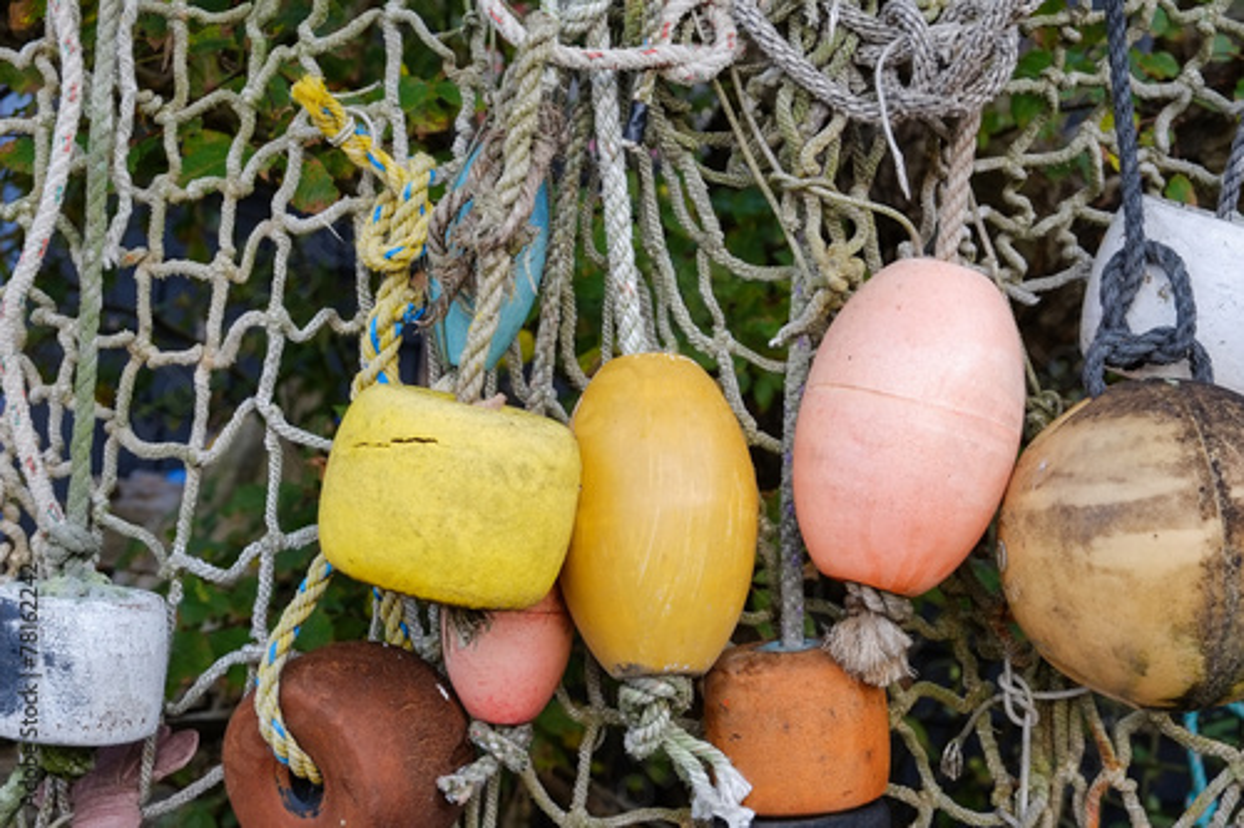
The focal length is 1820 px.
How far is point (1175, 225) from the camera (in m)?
1.10
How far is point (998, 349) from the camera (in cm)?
106.1
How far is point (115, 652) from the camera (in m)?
1.09
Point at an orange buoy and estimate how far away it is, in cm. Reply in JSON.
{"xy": [909, 426], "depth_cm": 103.6}
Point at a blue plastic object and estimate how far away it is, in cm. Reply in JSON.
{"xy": [513, 302], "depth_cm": 111.0}
